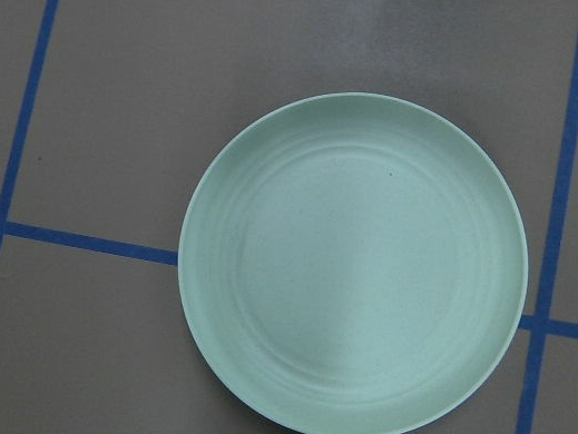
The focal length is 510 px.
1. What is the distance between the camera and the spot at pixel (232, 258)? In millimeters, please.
370 millimeters from the camera.
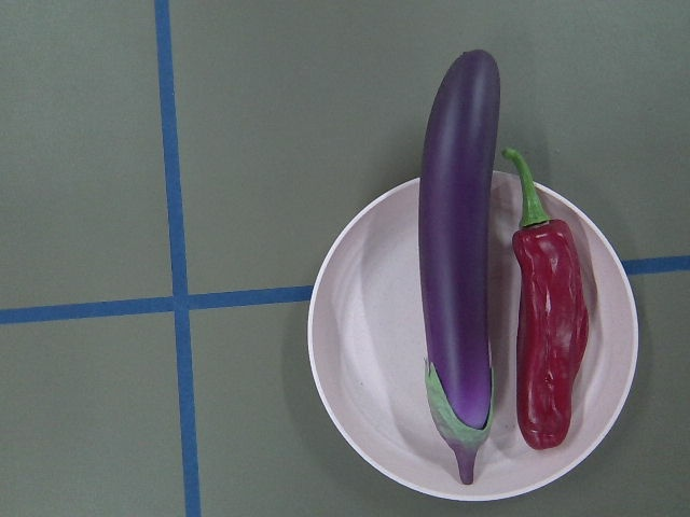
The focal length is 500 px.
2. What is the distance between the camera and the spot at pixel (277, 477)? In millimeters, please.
330 millimeters from the camera.
